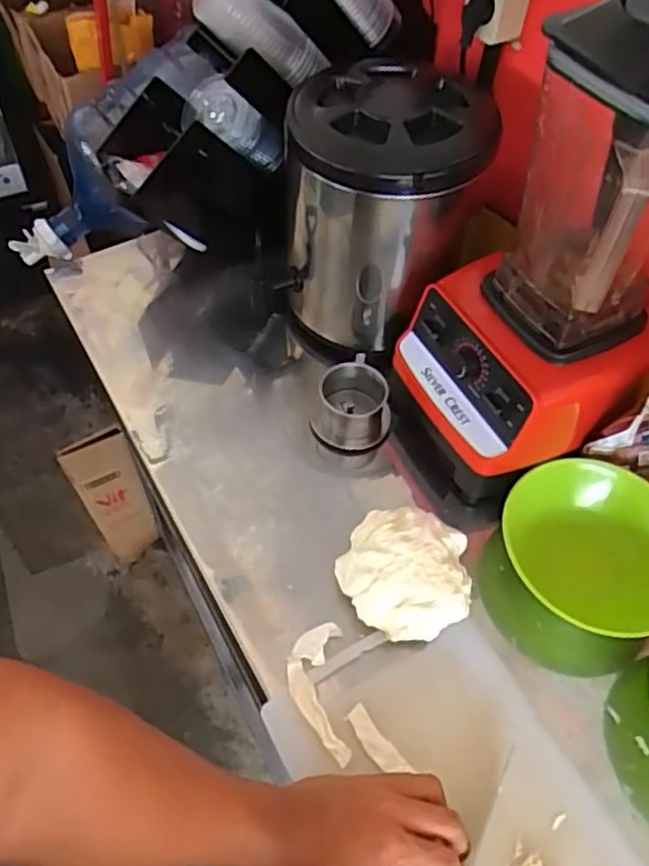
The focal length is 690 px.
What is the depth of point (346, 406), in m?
0.735
